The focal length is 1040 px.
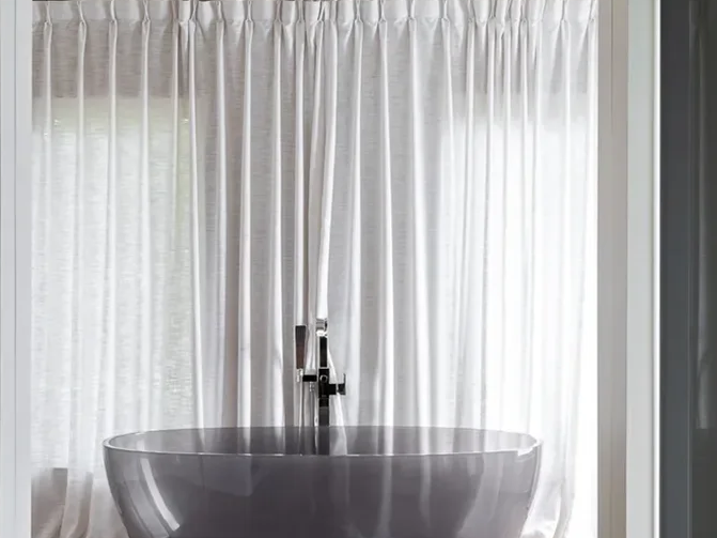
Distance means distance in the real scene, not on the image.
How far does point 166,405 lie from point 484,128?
6.08ft

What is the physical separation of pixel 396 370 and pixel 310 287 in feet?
1.72

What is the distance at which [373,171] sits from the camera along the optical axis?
4.61m

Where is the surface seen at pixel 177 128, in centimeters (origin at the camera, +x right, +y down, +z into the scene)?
(-81, -62, 461)

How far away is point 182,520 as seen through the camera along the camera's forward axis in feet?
12.3

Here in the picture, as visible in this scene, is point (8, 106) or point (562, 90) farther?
point (562, 90)

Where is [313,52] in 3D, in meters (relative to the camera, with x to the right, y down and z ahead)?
(-0.20, -0.95, 4.62)

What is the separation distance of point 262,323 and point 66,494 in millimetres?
1135

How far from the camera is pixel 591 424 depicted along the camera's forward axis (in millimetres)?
4601

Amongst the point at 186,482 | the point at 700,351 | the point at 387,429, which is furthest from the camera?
the point at 387,429

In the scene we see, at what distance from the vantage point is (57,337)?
4530mm

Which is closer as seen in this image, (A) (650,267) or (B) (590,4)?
(A) (650,267)

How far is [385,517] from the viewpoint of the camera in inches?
146

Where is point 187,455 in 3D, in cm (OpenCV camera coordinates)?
(-61, 67, 370)

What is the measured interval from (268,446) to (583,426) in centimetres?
137

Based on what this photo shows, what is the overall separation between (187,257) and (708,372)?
10.1 feet

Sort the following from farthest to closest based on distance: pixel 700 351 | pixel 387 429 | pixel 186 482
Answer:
pixel 387 429 > pixel 186 482 > pixel 700 351

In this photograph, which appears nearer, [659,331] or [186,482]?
[659,331]

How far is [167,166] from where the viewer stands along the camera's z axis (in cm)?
461

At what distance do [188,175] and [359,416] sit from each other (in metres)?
1.30

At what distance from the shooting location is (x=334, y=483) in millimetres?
3703

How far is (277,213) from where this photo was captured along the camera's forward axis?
4568mm

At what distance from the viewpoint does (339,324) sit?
4.56 meters
